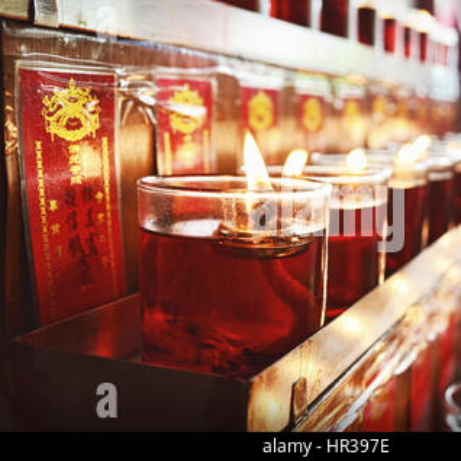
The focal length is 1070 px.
Let me know whether the red paper label at (x=70, y=190) exceeds 7.4 centimeters in width. Answer yes or no.
no
What's the range from the camera to the glass rim at (x=232, y=193) (centimeters)?
38.3
What's the end-to-end length of the red paper label at (x=70, y=190) (centimeters)?
10.5
How long is it, the glass rim at (x=232, y=193) (centimeters)?
7.3
Give me the depth of the red paper label at (x=70, y=190). (Unit: centimeters)
46.7
